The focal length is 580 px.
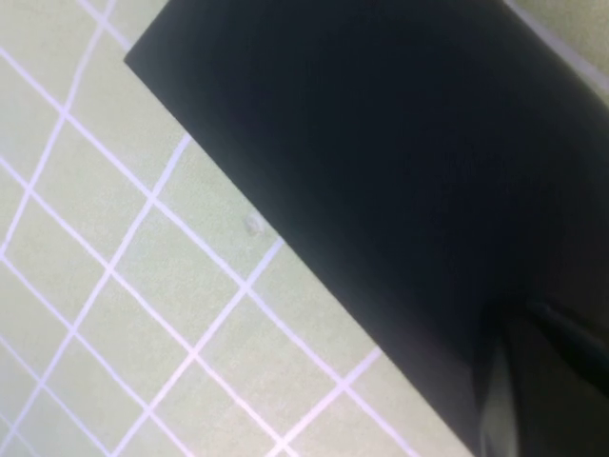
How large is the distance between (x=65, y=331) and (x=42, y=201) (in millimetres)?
57

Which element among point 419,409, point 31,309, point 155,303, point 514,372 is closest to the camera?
point 514,372

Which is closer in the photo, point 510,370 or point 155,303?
point 510,370

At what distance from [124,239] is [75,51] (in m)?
0.07

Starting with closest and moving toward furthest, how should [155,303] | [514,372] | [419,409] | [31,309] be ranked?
[514,372]
[419,409]
[155,303]
[31,309]

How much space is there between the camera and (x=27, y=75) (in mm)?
218

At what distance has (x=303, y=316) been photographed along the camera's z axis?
196mm

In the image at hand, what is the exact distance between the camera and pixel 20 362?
0.875ft

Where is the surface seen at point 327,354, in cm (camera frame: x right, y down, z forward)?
(0.9, 3.9, 19.6)

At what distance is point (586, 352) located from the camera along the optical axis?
3.47 inches

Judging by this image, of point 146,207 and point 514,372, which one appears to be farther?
point 146,207

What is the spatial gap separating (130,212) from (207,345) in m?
0.06

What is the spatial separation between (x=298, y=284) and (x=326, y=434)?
0.06 meters

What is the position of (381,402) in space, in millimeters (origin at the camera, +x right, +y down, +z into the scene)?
(26, 53, 192)

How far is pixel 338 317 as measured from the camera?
190mm

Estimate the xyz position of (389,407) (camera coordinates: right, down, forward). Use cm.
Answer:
(2.9, 5.5, 19.1)

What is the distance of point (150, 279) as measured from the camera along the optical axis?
0.721 ft

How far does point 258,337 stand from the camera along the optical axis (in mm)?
206

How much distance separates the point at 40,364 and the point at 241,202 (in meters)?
0.14

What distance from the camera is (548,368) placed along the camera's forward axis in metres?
0.09

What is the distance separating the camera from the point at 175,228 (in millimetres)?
208

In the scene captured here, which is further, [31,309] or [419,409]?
[31,309]

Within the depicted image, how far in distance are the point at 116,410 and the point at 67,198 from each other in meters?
0.09
